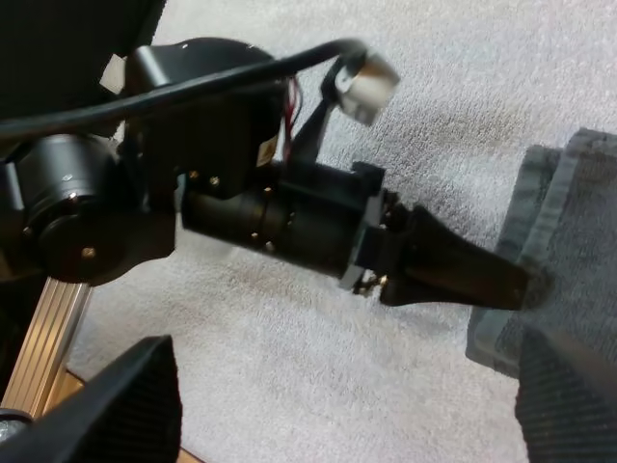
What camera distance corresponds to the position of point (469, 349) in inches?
14.45

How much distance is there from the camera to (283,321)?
0.480 metres

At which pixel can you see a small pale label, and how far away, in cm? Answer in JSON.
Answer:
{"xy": [265, 149], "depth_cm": 26.2}

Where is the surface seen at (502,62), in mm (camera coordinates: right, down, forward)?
(134, -128, 424)

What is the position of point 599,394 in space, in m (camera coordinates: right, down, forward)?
(0.040, 0.022, 0.083)

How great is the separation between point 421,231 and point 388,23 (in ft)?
0.913

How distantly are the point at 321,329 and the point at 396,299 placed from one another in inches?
5.67

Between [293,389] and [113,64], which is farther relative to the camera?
[113,64]

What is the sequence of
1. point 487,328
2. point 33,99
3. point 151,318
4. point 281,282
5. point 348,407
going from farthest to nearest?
point 33,99
point 151,318
point 281,282
point 348,407
point 487,328

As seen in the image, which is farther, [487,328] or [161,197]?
[487,328]

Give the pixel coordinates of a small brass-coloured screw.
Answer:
[383,280]

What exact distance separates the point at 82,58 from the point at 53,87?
0.073 meters

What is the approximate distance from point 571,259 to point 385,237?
0.132 m

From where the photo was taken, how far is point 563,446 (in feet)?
0.303

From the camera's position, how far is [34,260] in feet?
0.855

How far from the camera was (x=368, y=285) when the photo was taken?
12.25 inches

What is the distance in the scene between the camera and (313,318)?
1.513 feet

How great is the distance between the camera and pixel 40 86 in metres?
1.024

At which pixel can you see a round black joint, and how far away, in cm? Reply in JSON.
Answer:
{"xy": [67, 232], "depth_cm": 25.3}

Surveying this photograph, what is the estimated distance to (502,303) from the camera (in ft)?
1.042
